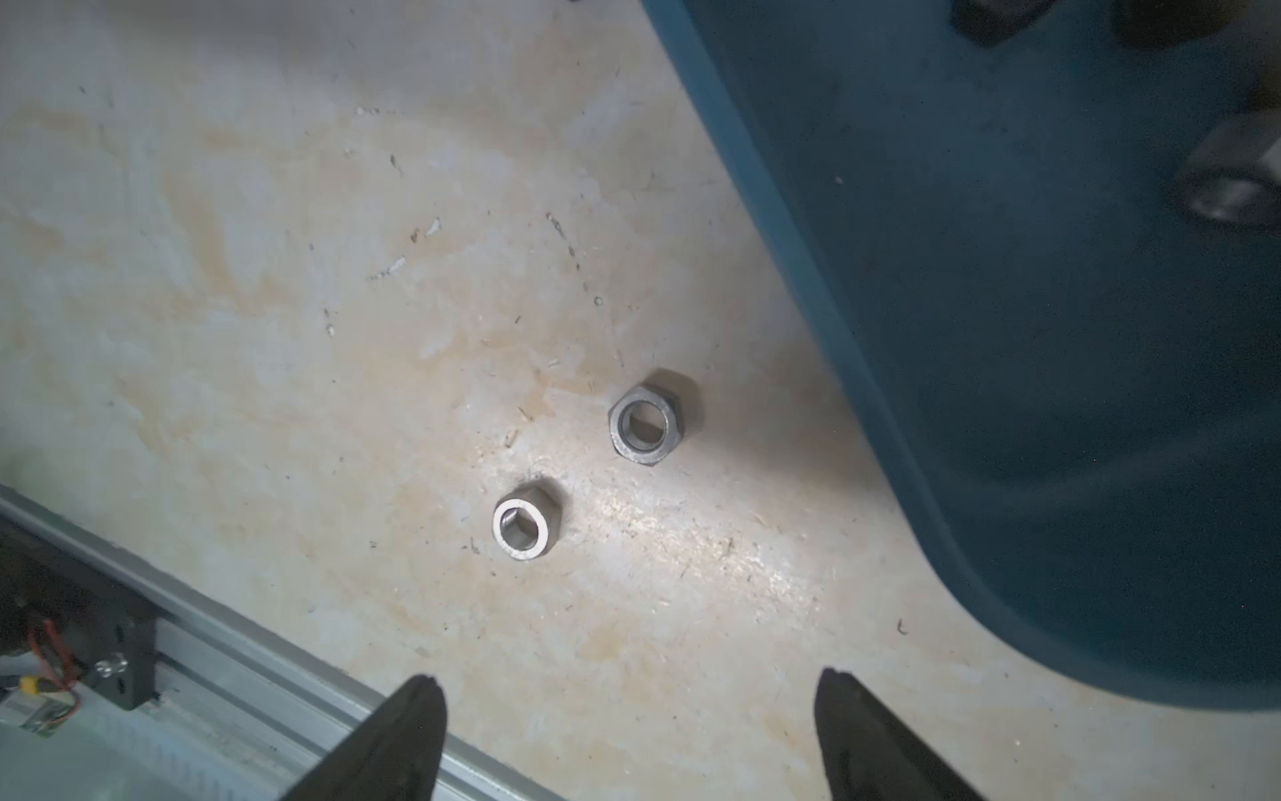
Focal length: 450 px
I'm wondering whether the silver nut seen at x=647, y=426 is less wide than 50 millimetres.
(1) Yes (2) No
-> 1
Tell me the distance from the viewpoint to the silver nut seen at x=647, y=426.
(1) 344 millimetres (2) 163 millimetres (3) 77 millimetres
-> 2
